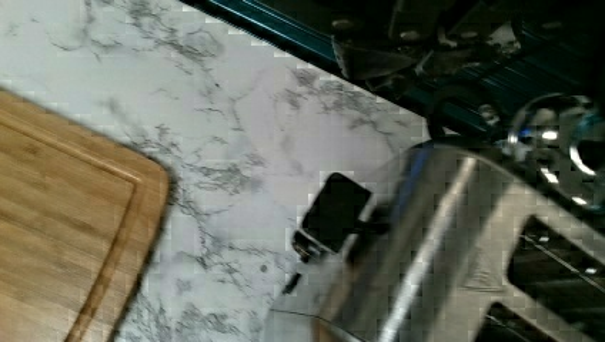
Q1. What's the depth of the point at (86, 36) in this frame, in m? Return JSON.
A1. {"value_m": 0.390}

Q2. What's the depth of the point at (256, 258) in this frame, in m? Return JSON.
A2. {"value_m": 0.367}

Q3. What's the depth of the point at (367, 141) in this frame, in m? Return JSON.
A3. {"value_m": 0.423}

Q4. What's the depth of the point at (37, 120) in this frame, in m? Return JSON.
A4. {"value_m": 0.342}

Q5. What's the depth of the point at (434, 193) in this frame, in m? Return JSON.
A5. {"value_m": 0.222}

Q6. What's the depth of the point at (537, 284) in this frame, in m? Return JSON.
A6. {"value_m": 0.287}

